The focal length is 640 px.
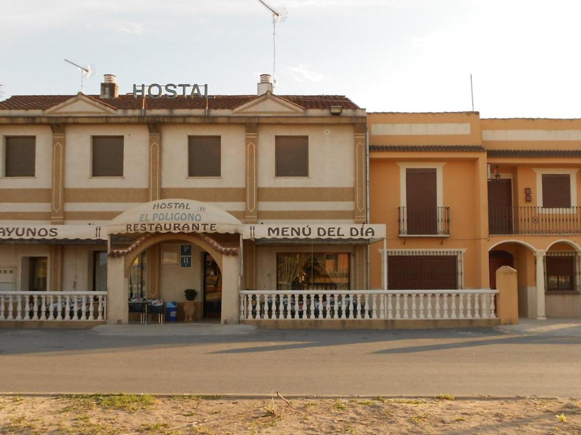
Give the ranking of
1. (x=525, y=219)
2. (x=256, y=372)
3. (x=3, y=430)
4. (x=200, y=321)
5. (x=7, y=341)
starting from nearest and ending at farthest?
(x=3, y=430), (x=256, y=372), (x=7, y=341), (x=200, y=321), (x=525, y=219)

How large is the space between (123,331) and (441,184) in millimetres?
11253

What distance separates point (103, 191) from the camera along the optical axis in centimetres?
1980

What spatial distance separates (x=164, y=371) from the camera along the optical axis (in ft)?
33.0

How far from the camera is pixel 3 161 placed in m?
20.0

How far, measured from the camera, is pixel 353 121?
19549mm

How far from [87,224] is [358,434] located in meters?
13.5

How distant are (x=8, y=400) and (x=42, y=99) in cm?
1671

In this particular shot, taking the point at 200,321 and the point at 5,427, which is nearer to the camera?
the point at 5,427

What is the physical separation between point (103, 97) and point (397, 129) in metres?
10.8

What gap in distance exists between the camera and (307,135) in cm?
1979

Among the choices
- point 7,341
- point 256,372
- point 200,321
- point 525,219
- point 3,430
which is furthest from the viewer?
point 525,219

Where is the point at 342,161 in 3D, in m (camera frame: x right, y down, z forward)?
(1.60, -1.71, 19.65)

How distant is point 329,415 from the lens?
269 inches

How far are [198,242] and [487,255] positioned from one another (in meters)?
9.57

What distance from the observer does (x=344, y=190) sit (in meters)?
19.6

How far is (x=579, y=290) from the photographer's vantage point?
2125 centimetres

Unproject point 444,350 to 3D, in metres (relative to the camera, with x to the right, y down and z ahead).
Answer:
(2.93, 2.55, 12.21)

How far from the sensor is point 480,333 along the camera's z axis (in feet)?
49.4

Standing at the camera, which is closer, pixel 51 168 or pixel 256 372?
pixel 256 372

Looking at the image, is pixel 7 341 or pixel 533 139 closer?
pixel 7 341

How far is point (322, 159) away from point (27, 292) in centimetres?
905

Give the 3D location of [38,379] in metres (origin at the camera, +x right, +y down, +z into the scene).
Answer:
(-3.60, 2.32, 9.32)
